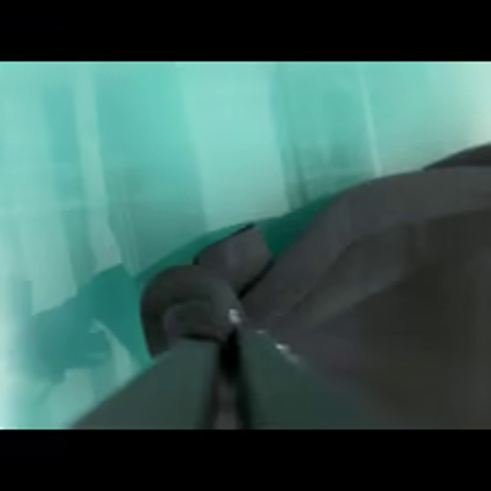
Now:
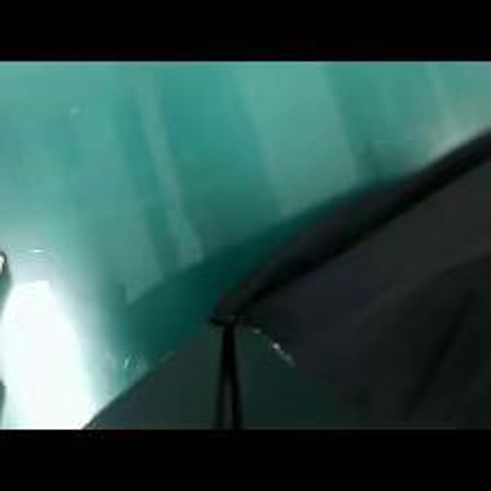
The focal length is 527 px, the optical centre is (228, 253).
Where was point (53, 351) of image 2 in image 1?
out of view
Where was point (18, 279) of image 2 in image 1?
out of view
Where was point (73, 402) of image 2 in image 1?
out of view
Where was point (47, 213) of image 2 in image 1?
out of view
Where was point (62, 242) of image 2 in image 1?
out of view
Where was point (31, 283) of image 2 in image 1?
out of view
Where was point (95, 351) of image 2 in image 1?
out of view
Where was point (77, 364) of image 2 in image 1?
out of view
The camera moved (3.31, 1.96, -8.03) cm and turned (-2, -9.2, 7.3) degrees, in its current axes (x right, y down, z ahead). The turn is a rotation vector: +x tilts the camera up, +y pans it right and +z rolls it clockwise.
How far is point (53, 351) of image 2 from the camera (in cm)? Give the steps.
Same point in image 1: out of view, so can't triangulate
Depth by eye ≈ 40.3 cm
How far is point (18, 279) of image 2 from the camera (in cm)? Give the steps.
Same point in image 1: out of view, so can't triangulate
Depth by eye ≈ 40.8 cm
